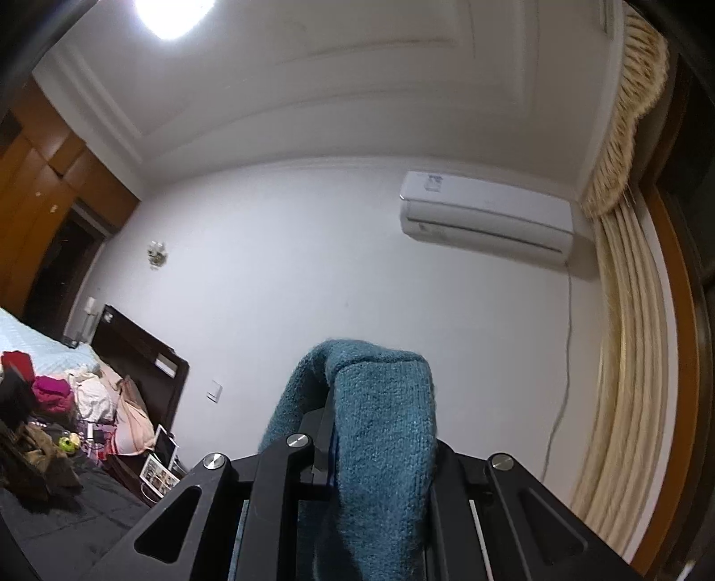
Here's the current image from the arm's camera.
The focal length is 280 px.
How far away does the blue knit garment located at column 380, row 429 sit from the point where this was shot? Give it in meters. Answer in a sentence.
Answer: The blue knit garment located at column 380, row 429 has a depth from the camera of 0.082 m.
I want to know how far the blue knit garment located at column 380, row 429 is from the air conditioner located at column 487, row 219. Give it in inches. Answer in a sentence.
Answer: A straight line from the blue knit garment located at column 380, row 429 to the air conditioner located at column 487, row 219 would be 49.5 in long.
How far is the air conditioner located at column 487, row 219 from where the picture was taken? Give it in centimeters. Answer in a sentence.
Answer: The air conditioner located at column 487, row 219 sits 110.4 cm from the camera.
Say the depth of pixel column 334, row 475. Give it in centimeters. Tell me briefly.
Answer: Pixel column 334, row 475 is at a depth of 7.4 cm.
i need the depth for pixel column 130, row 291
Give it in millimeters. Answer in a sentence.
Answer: The estimated depth of pixel column 130, row 291 from the camera is 1799 mm.
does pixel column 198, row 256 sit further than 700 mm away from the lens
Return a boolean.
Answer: true
